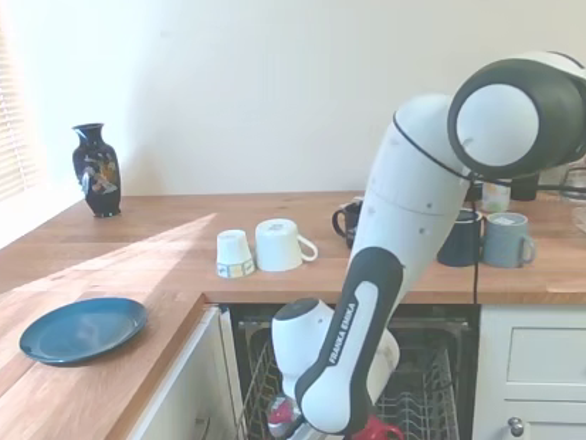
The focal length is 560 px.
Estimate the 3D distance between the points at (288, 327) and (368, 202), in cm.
22.5
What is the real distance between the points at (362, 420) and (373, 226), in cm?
23.8
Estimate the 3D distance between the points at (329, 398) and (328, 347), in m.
0.063
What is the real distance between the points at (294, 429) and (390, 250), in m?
0.330
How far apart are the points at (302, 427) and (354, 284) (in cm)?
29.5
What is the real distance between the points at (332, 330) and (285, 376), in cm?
18.2
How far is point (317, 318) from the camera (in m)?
0.776
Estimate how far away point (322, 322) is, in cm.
77.5
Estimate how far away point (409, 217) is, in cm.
61.6
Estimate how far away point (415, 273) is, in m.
0.635
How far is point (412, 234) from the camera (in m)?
0.621
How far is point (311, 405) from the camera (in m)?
0.691
